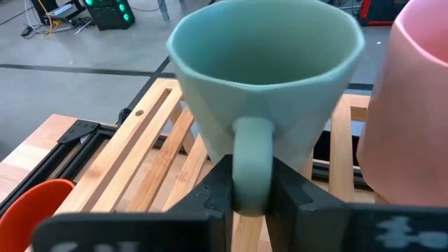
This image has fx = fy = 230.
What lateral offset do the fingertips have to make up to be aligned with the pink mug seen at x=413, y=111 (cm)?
Around 6.5cm right.

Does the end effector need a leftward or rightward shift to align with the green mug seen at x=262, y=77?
The answer is right.

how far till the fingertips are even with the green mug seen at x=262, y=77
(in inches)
2.1in forward.

